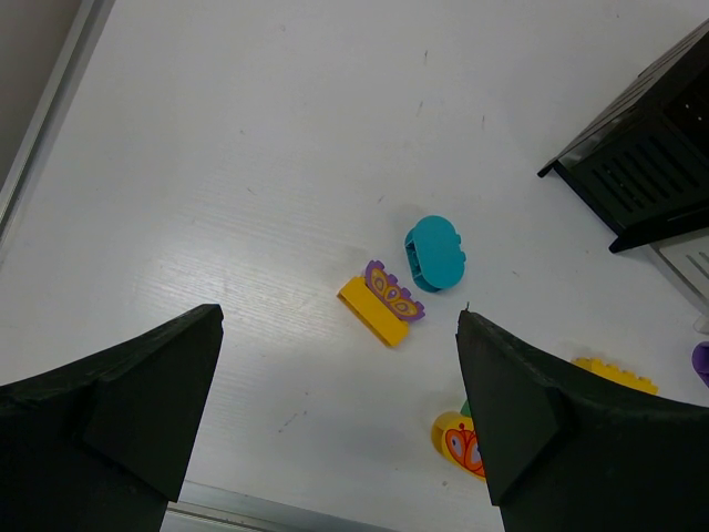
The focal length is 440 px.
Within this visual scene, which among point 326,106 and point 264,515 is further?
point 326,106

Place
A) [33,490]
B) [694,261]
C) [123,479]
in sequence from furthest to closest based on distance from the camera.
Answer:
[694,261]
[123,479]
[33,490]

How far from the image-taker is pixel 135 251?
0.368 m

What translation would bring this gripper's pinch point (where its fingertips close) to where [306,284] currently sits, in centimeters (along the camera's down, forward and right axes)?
(-0.4, 23.0, -3.6)

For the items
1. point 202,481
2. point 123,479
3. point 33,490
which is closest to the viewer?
point 33,490

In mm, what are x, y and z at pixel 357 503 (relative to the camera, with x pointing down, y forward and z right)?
(192, 355, 2)

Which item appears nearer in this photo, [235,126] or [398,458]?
[398,458]

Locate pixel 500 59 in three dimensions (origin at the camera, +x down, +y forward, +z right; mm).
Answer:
(-215, 441, 149)

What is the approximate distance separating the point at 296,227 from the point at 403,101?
163 mm

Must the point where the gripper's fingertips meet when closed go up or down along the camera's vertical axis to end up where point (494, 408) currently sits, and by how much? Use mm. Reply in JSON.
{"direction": "down", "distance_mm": 18}

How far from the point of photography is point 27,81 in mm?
401

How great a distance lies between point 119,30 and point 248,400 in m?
0.357

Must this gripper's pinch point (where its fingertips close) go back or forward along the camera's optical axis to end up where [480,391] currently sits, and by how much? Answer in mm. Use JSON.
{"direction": "back", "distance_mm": 28}

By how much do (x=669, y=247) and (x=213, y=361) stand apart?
0.411 metres

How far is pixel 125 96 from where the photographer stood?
389 millimetres

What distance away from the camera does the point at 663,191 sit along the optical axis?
0.337 m

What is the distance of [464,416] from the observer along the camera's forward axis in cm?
36.1

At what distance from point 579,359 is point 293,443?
26.3cm

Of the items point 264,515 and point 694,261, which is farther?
point 694,261

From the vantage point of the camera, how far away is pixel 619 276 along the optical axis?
415mm

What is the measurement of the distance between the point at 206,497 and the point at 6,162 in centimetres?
34.3

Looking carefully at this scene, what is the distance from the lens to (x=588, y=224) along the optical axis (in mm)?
421

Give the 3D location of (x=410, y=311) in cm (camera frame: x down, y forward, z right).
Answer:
(3.4, 35.5, 4.6)

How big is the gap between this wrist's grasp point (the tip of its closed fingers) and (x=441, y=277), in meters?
0.227

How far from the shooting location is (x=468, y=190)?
0.412 meters

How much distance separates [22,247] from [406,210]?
329 mm

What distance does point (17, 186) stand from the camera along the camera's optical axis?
0.374 meters
